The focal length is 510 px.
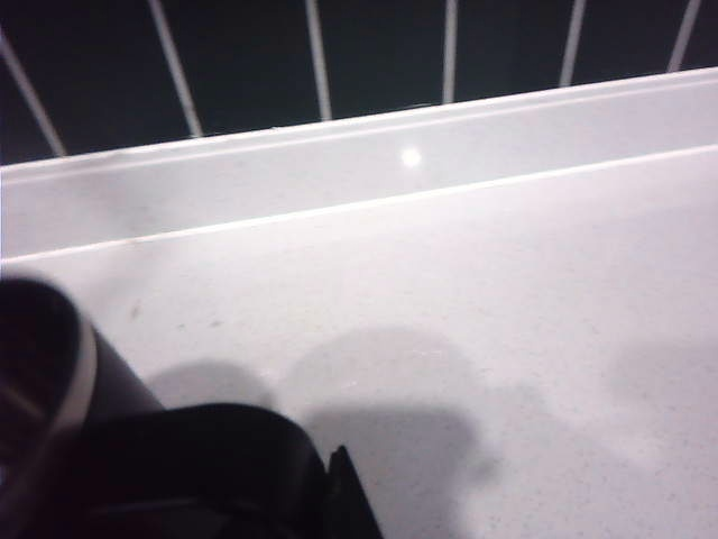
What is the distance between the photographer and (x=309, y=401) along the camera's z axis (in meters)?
0.23

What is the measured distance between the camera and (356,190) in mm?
332

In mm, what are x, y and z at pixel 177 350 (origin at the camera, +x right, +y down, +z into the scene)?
(-94, 42, 257)

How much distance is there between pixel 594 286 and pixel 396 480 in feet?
0.50

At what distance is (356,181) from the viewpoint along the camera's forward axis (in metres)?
0.33

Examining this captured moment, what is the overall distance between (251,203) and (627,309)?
0.733 feet

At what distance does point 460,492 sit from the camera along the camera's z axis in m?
0.20

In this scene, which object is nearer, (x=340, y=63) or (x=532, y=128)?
(x=340, y=63)

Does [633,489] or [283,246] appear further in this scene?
[283,246]

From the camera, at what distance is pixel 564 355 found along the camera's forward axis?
243 millimetres

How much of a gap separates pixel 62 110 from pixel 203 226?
0.10 meters

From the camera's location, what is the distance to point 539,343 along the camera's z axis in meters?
0.25

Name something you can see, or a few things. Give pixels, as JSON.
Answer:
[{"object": "mug", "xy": [67, 383]}]

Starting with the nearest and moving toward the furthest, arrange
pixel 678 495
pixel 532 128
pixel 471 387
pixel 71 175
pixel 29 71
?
pixel 678 495
pixel 471 387
pixel 29 71
pixel 71 175
pixel 532 128

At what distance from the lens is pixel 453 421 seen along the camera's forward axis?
0.22 m

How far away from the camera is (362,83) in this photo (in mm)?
299

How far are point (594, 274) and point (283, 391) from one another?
0.18 metres

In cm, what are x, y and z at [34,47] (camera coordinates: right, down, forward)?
(-16.5, -10.9, 25.3)
